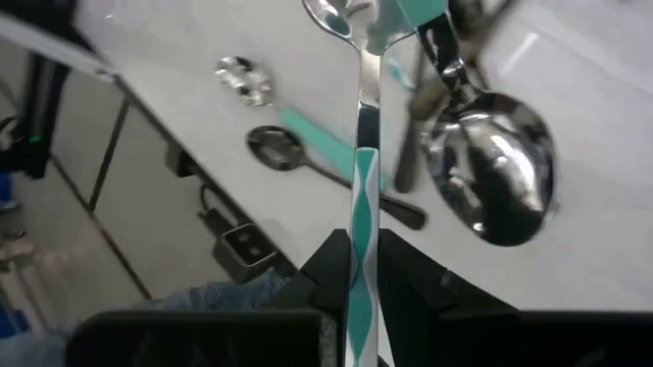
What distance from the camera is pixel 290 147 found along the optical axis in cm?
29.3

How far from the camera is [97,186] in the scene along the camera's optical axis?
82.26 inches

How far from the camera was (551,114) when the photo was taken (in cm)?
20.6

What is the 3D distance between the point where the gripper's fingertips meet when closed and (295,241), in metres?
0.214

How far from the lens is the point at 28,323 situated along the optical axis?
2.578 meters

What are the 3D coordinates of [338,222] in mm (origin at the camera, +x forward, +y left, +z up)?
(291, -9, -33)

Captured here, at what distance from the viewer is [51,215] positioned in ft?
8.224

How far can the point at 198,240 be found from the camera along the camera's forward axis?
1648 millimetres

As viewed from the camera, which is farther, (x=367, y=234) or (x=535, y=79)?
(x=535, y=79)

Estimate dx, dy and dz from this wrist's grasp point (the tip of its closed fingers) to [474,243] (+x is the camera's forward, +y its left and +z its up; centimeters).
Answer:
(12.9, -9.6, -2.4)

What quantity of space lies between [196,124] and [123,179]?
6.158 ft

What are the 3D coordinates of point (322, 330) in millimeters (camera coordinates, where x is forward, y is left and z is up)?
(34, 0, -15)

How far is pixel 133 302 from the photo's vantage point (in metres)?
2.080

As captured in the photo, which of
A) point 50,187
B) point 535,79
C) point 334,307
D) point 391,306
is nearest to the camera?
point 334,307

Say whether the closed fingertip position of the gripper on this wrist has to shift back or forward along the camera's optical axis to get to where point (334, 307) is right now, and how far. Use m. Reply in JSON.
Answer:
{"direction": "back", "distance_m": 0.050}

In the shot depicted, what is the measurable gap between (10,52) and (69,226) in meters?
1.340

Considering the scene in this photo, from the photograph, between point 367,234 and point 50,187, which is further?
point 50,187

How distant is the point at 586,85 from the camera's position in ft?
0.642

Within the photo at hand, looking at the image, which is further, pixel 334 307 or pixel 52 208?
pixel 52 208

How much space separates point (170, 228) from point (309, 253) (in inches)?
65.65

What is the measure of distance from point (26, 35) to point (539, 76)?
0.547 meters

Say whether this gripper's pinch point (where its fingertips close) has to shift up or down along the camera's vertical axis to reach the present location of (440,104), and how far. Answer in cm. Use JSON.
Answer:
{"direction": "up", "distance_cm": 7.4}

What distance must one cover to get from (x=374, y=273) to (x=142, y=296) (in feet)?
7.641

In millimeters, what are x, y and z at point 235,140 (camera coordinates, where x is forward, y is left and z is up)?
(337, 94, 46)

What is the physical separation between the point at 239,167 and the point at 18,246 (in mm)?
3641

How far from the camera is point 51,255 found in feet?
8.580

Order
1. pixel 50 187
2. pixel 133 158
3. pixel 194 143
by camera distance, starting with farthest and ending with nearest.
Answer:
pixel 50 187, pixel 133 158, pixel 194 143
